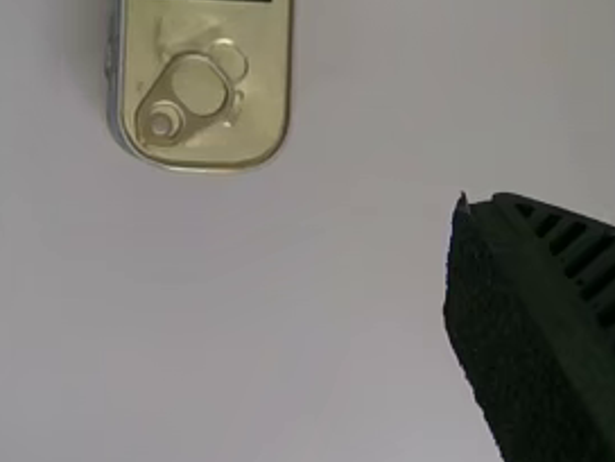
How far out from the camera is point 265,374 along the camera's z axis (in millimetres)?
340

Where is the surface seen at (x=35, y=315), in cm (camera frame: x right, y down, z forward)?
(-9.6, 3.0, 30.8)

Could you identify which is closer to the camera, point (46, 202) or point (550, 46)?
point (46, 202)

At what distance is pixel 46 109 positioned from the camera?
30.3 centimetres

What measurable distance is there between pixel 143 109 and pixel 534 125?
0.577ft

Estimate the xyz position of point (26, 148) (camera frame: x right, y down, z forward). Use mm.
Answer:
(-99, -29, 302)

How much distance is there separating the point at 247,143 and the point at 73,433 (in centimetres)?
12.4

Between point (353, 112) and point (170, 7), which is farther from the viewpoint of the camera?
point (353, 112)

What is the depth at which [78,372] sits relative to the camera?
1.034ft

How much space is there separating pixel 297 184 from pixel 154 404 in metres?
0.097

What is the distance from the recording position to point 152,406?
1.069ft

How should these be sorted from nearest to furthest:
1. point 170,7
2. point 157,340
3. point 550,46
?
point 170,7 < point 157,340 < point 550,46

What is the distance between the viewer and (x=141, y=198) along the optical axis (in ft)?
1.043

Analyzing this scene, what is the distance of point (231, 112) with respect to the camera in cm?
28.0

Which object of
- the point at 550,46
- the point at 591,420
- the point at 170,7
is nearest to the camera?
the point at 591,420

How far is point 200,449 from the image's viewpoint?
334 millimetres

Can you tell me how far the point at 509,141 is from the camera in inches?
14.56

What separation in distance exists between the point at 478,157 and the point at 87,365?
0.173m

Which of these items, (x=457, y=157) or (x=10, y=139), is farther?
(x=457, y=157)

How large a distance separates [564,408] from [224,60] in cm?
21.3

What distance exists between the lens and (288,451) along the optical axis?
0.346 meters

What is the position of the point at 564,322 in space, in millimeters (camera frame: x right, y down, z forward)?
(25, 9, 91)

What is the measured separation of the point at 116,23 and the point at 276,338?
13.3 centimetres
